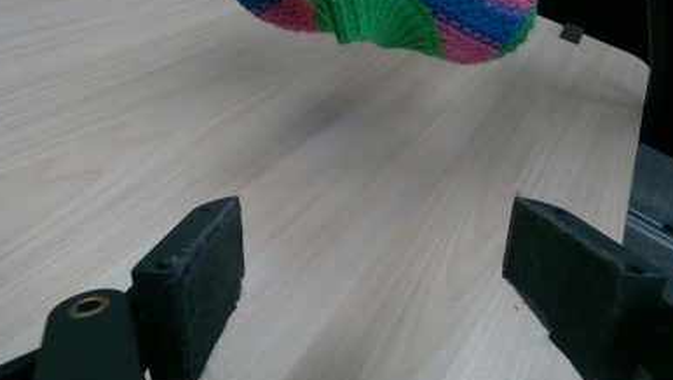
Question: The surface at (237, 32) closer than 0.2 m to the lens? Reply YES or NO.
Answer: NO.

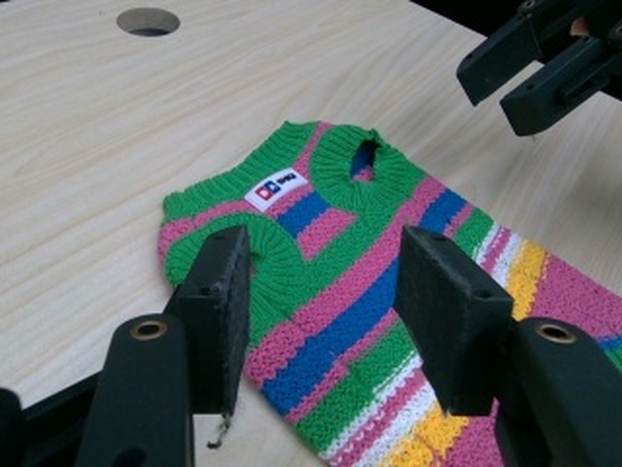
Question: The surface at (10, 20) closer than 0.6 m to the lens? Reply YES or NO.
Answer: YES.

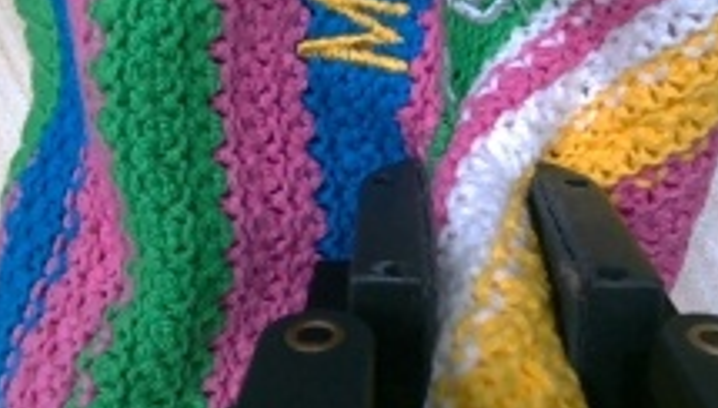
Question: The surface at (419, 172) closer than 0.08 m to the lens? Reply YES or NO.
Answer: NO.

